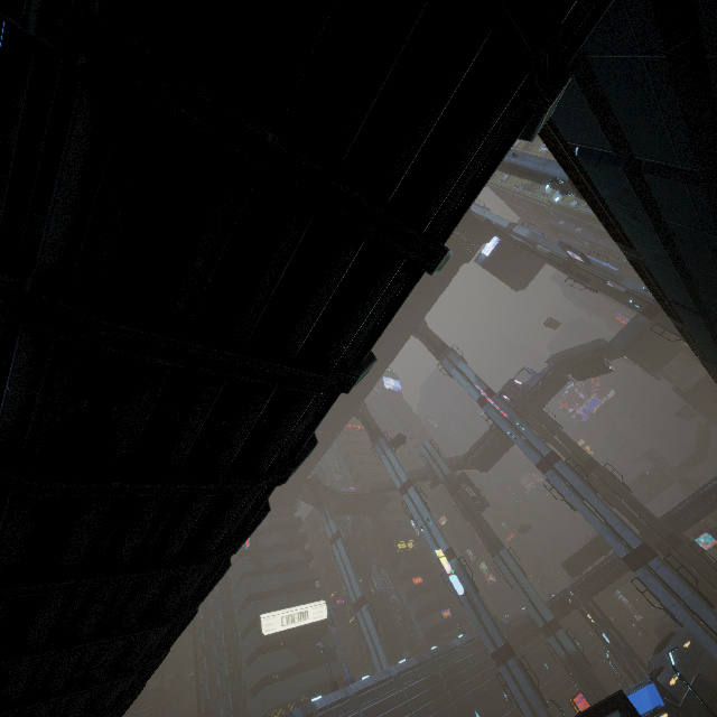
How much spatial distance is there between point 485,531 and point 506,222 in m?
39.2

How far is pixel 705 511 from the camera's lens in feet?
124

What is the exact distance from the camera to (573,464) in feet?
135

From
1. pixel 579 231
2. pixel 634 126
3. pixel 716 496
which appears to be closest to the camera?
pixel 634 126

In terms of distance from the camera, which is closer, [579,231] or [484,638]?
[484,638]

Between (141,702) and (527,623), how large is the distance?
57.2m

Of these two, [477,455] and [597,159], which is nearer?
[597,159]

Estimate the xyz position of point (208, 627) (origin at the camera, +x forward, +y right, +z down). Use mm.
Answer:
(51219, -21368, 38494)

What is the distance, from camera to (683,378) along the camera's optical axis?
53.6m

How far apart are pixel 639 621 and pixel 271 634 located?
72.9 m

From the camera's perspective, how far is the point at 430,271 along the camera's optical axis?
9.67ft

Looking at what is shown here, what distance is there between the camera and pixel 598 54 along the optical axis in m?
2.99

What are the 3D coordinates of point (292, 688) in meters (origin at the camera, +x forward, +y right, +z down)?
(42.12, -7.70, 38.77)

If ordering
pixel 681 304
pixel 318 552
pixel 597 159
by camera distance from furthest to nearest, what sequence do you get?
pixel 318 552
pixel 681 304
pixel 597 159

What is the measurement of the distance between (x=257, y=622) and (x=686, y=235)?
5638cm

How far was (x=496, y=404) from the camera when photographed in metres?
38.0

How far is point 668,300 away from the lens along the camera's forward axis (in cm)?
1085

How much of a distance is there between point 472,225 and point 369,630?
50216 millimetres

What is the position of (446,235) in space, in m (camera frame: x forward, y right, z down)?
(2.92, 0.72, -1.00)

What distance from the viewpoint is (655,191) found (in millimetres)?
4398

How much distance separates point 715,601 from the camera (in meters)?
30.7

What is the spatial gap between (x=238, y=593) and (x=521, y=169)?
58.5 metres

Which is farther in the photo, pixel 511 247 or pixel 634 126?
pixel 511 247
